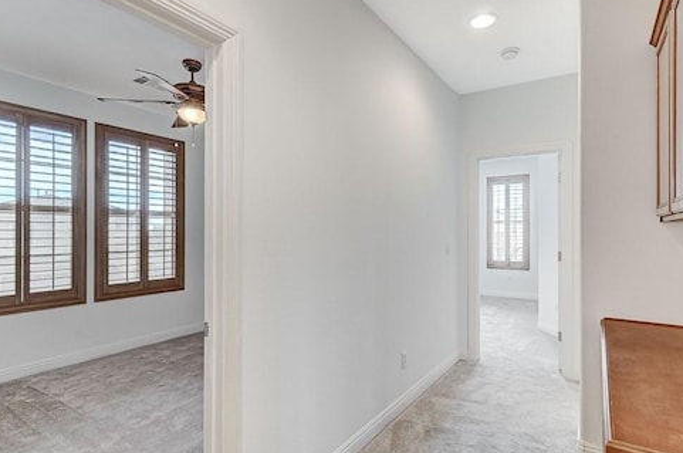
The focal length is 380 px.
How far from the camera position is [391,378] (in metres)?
2.70

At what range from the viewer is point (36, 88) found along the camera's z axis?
3.96 meters

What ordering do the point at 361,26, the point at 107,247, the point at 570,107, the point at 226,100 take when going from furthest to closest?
the point at 107,247, the point at 570,107, the point at 361,26, the point at 226,100

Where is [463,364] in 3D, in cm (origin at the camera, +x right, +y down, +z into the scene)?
(126, 142, 374)

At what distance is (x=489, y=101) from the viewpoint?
3.75m

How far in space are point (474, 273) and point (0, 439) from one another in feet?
12.9

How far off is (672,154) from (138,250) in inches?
199

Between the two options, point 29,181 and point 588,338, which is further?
point 29,181

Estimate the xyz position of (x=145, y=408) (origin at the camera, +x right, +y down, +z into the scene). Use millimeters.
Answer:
(-1496, 1410, 3022)

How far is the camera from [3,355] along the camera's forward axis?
146 inches

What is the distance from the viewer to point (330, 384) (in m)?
2.12

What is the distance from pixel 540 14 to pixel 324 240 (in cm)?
210

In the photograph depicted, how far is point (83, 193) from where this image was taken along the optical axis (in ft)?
14.0

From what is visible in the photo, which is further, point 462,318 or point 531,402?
point 462,318

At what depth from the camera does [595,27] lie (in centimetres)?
208

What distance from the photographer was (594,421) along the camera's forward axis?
2.07 metres

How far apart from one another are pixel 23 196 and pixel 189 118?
200cm

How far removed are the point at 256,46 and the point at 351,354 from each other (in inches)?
68.2

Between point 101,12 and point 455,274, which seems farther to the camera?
point 455,274

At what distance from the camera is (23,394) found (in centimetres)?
338

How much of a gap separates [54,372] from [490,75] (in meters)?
5.04

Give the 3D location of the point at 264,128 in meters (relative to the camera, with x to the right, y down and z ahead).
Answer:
(-0.33, -0.44, 1.74)

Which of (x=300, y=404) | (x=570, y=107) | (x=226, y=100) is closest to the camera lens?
(x=226, y=100)
